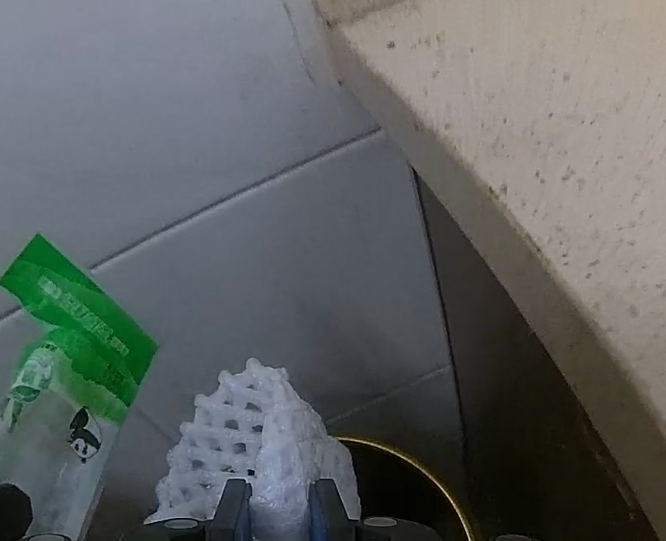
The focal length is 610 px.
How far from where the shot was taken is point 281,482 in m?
0.122

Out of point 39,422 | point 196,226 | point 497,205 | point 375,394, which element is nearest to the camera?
point 497,205

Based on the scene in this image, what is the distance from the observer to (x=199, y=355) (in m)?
0.388

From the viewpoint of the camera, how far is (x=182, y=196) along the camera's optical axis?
30.6cm

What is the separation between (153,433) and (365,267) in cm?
19.8

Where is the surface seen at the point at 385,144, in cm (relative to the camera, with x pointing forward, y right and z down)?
(32.5, 2.9, -6.8)

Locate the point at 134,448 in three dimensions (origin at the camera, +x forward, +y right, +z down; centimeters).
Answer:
(42.9, -14.8, 13.1)

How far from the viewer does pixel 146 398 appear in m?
0.397

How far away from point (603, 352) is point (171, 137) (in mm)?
222

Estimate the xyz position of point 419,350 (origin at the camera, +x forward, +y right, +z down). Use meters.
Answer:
(0.460, 0.066, 0.060)

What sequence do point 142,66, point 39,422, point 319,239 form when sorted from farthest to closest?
1. point 319,239
2. point 142,66
3. point 39,422

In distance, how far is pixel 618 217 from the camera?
14.9 centimetres

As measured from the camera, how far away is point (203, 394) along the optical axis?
0.412 metres

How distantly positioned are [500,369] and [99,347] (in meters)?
0.222

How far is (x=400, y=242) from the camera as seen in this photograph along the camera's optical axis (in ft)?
1.239

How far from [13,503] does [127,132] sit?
0.575ft

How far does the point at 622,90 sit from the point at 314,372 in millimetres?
310

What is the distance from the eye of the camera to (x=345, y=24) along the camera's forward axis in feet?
0.826

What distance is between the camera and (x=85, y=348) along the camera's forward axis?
20.8cm

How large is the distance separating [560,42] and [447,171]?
2.81 inches

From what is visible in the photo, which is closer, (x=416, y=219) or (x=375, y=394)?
(x=416, y=219)

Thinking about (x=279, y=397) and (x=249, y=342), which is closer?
(x=279, y=397)

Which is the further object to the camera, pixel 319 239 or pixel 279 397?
pixel 319 239
